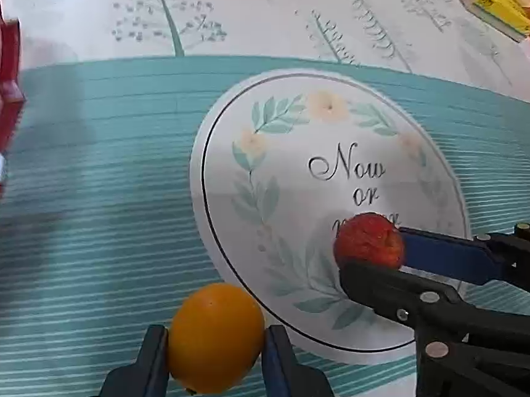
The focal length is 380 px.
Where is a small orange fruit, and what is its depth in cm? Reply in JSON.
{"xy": [217, 328], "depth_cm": 10.9}
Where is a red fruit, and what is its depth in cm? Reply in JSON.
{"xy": [371, 239], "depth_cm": 15.3}
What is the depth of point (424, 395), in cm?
8.4
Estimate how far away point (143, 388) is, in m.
0.087
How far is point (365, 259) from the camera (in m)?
0.153
